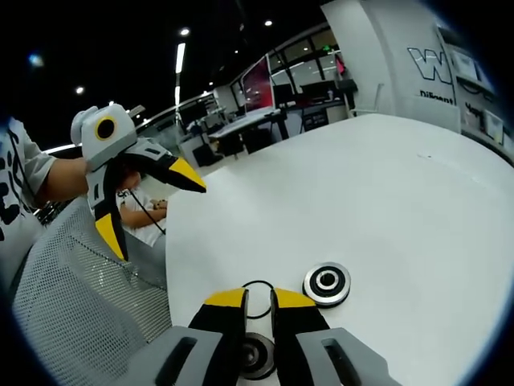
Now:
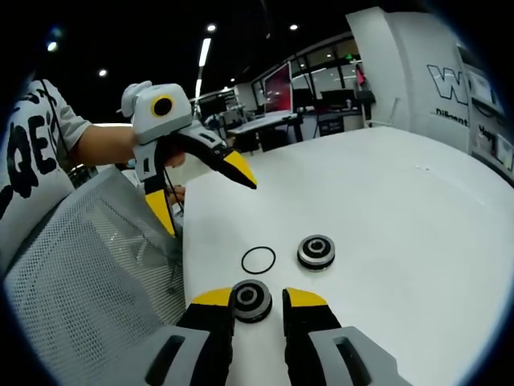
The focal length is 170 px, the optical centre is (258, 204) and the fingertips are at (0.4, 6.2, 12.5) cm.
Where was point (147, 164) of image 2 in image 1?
[97, 190]
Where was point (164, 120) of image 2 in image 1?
[109, 142]
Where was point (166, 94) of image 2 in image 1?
[108, 115]
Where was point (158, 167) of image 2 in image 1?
[107, 191]
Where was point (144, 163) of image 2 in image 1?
[95, 190]
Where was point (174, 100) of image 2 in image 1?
[116, 120]
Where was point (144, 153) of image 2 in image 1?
[95, 179]
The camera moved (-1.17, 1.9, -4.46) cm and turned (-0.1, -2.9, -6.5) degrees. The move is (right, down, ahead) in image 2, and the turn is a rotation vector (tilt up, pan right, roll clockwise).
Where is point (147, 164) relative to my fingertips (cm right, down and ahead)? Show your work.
In image 1: (97, 190)
Lens distortion: too large to triangulate
Depth by eye ≈ 15.7 cm
Right of the camera ≈ -12.4 cm
Down from the camera ≈ -4.5 cm
From the fingertips = (right, down, depth) - fingertips = (-12.4, -4.5, 15.7) - (0.4, 6.2, 12.5) = (-12.8, -10.7, 3.2) cm
Would closing now pinch that exact spot? no
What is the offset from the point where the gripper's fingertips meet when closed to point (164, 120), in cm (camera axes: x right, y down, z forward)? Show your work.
In image 1: (109, 142)
Lens distortion: too large to triangulate
Depth by eye ≈ 15.8 cm
Right of the camera ≈ -11.0 cm
Down from the camera ≈ -9.8 cm
From the fingertips = (right, down, depth) - fingertips = (-11.0, -9.8, 15.8) - (0.4, 6.2, 12.5) = (-11.4, -16.0, 3.3) cm
Would closing now pinch that exact spot? no
